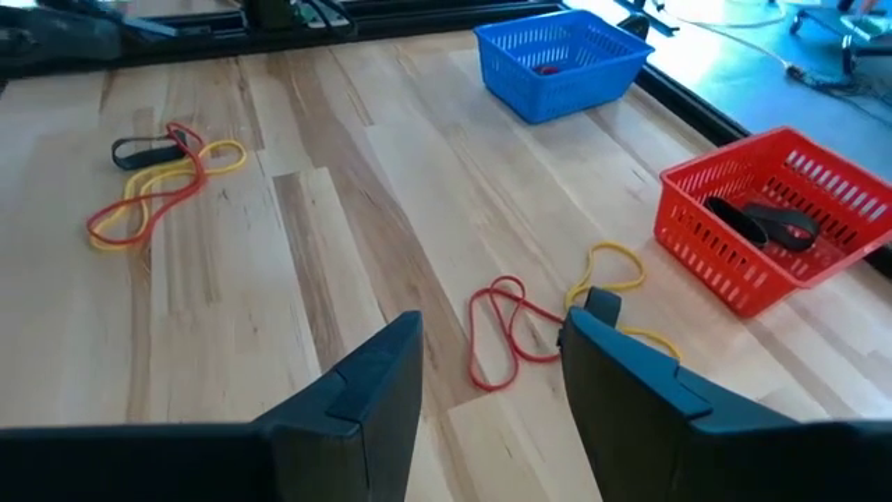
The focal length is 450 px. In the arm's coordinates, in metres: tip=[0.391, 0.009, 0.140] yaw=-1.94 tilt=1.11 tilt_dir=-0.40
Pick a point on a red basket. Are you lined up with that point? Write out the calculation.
Red basket: pixel (772, 169)
Spot straight below the gripper: (460, 500)
Error right in the image ≈ 0.262 m
Error up in the image ≈ 0.245 m
Image right, in the arm's axes = (cos(yaw), sin(yaw)) = (cos(-1.94), sin(-1.94)) = (-0.361, -0.933)
Image up, in the arm's axes = (-sin(yaw), cos(yaw)) = (0.933, -0.361)
Move = error right × image right + error up × image up = 0.262 × (-0.361, -0.933) + 0.245 × (0.933, -0.361) = (0.134, -0.333) m
Goal = tip + move = (0.391, 0.009) + (0.134, -0.333) = (0.525, -0.324) m
Length of the move = √(0.134² + (-0.333)²) = 0.359 m
Lined up (within 0.02 m)? 0.359 ≥ 0.02, so no
